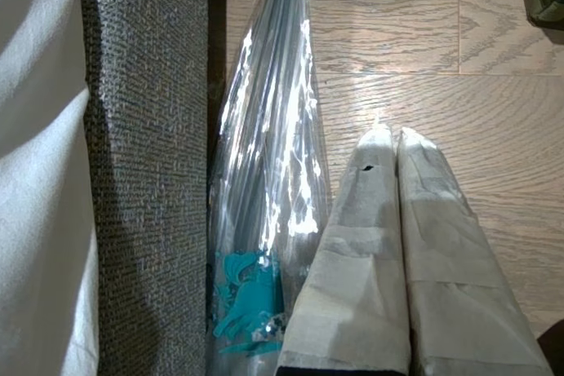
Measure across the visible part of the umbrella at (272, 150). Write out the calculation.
Real span ≈ 11.3 cm
Opposite edges: (216, 149), (324, 151)
Apparent span = √((324 - 216)² + (151 - 149)²) = 108 px
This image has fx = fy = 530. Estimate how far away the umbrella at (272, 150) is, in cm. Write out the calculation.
Distance = focal length · real span / apparent span = 530 · 11.3 / 108 = 55.5 cm
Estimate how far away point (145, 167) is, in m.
0.33
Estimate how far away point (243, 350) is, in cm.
50.1
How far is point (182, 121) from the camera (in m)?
0.40
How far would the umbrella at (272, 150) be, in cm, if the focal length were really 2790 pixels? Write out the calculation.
Distance = focal length · real span / apparent span = 2790 · 11.3 / 108 = 291.9 cm
